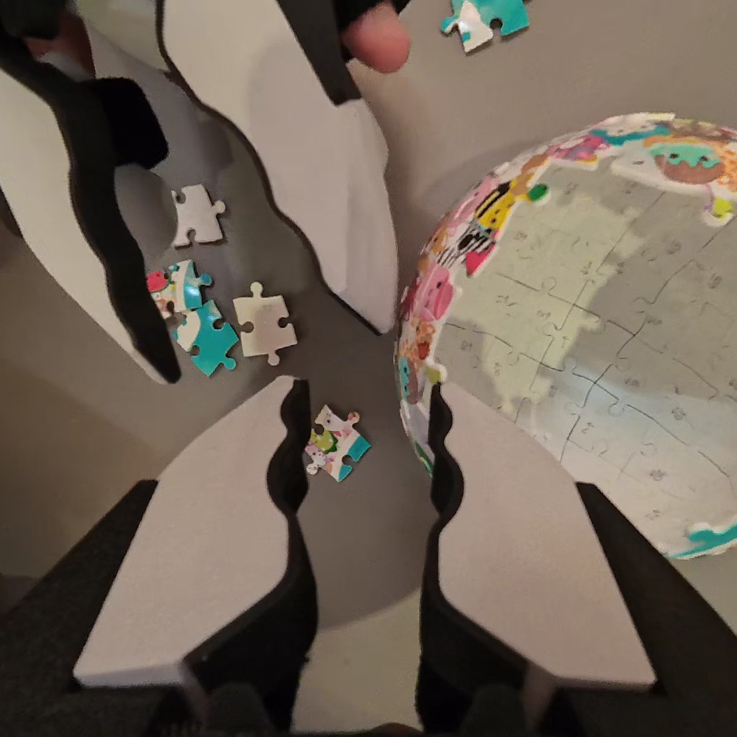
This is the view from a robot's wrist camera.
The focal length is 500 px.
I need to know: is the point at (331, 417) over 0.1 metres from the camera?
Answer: yes
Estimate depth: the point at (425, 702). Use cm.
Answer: 23.2 centimetres
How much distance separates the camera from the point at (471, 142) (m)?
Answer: 0.241 metres
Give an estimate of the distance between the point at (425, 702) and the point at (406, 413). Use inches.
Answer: 6.8 inches
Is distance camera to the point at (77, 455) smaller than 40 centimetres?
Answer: yes
